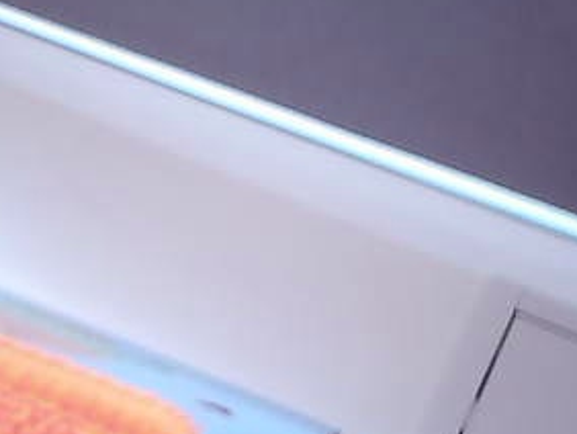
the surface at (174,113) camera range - 40.8 cm
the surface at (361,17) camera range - 32.6 cm
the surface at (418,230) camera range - 36.7 cm
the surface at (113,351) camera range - 32.5 cm
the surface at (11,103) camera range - 41.0 cm
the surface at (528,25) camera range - 29.7 cm
